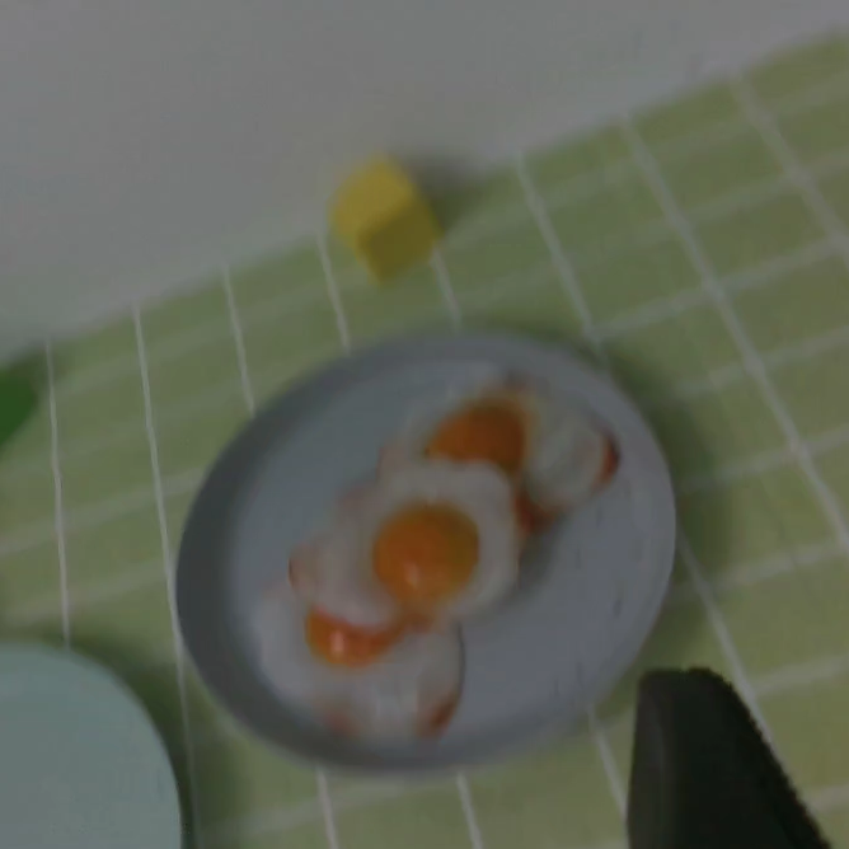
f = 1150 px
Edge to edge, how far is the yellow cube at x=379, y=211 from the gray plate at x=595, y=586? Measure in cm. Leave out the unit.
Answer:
4.9
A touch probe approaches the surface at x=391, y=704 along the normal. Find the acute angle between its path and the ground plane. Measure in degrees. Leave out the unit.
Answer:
86
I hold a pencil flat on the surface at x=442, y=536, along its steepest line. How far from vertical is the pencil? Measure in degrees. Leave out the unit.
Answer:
76
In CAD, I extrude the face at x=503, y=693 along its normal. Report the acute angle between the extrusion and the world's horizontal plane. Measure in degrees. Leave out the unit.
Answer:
87
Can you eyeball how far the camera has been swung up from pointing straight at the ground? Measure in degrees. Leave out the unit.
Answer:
40
